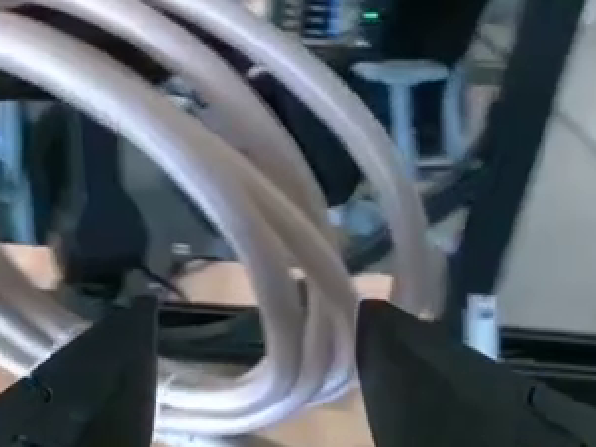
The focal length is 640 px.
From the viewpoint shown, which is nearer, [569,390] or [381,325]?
[381,325]

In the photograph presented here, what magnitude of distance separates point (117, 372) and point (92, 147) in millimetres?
498

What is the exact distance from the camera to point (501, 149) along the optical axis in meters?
0.501

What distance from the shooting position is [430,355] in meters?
0.085

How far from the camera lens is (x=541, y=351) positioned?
640 millimetres

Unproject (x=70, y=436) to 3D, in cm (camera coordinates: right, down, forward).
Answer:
(-2.2, 2.1, 5.9)

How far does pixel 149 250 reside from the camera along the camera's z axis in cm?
59.6

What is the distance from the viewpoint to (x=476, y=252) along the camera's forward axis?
0.545 m

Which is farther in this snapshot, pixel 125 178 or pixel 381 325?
pixel 125 178

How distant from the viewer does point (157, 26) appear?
0.331 feet

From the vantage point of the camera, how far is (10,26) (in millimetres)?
97

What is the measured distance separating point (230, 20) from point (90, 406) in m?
0.068

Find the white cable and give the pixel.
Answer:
[159,54]

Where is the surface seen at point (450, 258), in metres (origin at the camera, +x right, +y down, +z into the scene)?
(0.122, 0.029, 0.552)

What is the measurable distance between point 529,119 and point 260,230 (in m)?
0.426

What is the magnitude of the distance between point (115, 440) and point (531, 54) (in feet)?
1.488

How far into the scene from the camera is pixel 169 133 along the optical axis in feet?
0.313
